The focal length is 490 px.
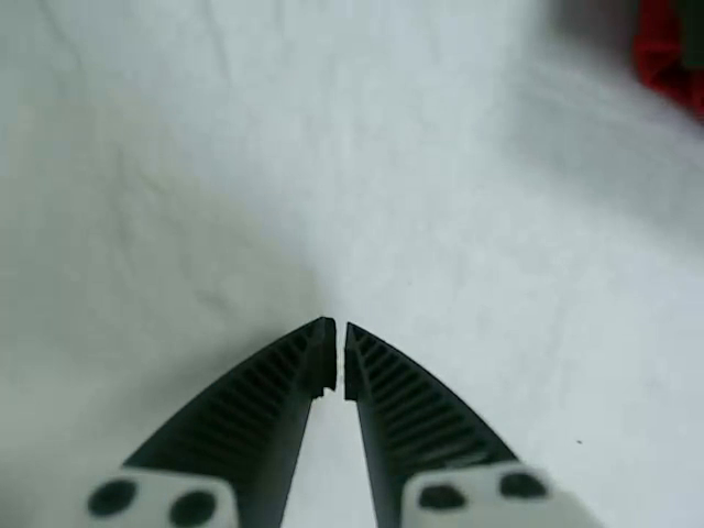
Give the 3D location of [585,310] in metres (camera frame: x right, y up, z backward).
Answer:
(0.065, -0.014, -0.145)

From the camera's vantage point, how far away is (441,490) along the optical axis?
75 millimetres

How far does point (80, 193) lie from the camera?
122mm

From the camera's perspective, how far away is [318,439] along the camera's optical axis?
0.132 m

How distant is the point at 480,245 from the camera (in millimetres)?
140

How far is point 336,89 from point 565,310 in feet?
0.295

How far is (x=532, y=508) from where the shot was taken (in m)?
0.071

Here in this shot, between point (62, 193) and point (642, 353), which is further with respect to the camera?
point (642, 353)

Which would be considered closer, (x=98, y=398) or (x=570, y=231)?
(x=98, y=398)

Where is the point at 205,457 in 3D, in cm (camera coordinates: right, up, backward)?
(-2.7, -3.2, -8.4)

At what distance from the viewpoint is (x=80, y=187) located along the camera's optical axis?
0.400 feet

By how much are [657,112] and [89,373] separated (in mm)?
174

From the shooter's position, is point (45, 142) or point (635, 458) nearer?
point (45, 142)

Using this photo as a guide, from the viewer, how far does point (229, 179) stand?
0.128 metres

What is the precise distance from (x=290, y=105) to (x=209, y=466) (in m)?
0.090

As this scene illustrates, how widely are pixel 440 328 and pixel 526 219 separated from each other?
0.131ft

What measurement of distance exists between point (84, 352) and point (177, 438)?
52 mm

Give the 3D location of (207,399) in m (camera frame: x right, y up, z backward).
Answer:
(-0.030, -0.026, -0.097)

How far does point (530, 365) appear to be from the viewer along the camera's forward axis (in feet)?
0.467

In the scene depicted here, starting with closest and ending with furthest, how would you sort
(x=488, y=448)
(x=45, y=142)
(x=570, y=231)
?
1. (x=488, y=448)
2. (x=45, y=142)
3. (x=570, y=231)

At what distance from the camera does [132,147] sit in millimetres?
124

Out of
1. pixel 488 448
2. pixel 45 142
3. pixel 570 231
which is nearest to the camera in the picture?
pixel 488 448

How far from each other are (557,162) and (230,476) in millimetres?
119
